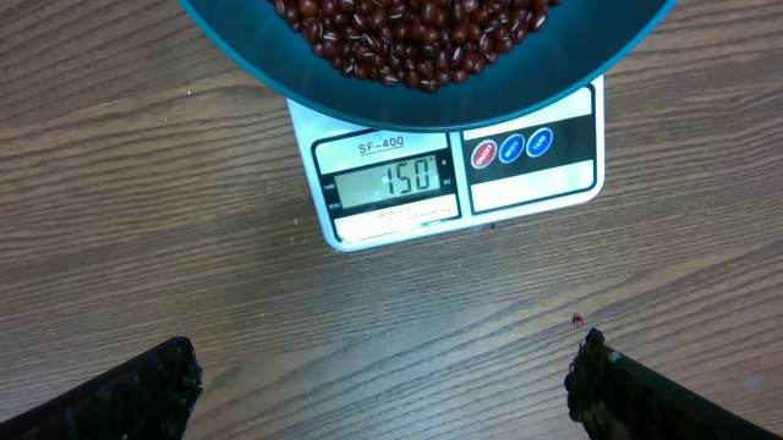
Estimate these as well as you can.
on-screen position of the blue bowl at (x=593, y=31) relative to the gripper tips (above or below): Above.
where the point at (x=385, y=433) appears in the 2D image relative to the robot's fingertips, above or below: Below.
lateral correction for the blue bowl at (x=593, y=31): Right.
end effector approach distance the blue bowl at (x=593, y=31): 3.0 inches.
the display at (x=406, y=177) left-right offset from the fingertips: Right by 0.3 inches.
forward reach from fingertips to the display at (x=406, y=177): 4.8 inches.
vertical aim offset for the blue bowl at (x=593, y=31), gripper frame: Up by 2.8 inches.
